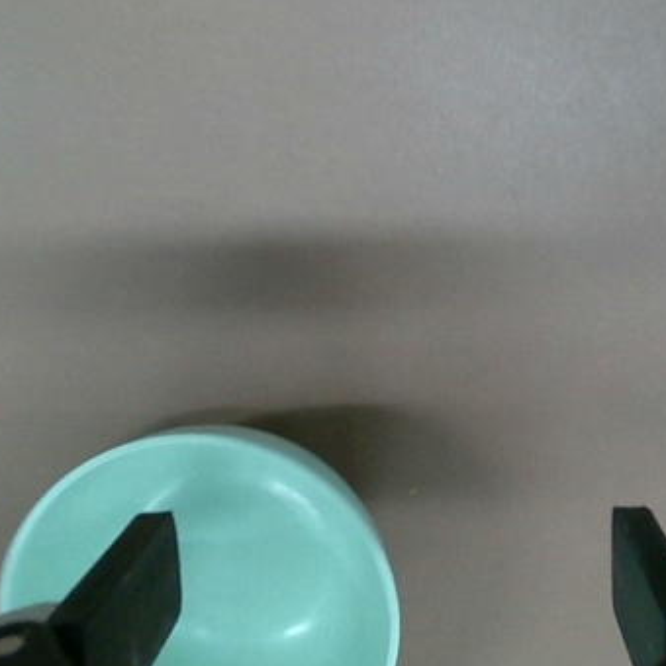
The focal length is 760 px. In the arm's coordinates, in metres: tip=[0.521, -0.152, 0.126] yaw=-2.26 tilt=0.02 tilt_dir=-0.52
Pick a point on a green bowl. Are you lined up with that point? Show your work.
Green bowl: at (290, 619)
Where the gripper would land: (415, 372)
Error right in the image ≈ -0.051 m
Error up in the image ≈ -0.097 m
Image right, in the arm's axes = (cos(yaw), sin(yaw)) = (cos(-2.26), sin(-2.26)) = (-0.636, -0.772)
Image up, in the arm's axes = (-sin(yaw), cos(yaw)) = (0.772, -0.636)
Move = error right × image right + error up × image up = -0.051 × (-0.636, -0.772) + (-0.097) × (0.772, -0.636) = (-0.042, 0.101) m
New position = tip + move = (0.521, -0.152) + (-0.042, 0.101) = (0.479, -0.051) m
Length of the move = √((-0.042)² + 0.101²) = 0.109 m
Lined up (within 0.02 m)? 0.109 ≥ 0.02, so no
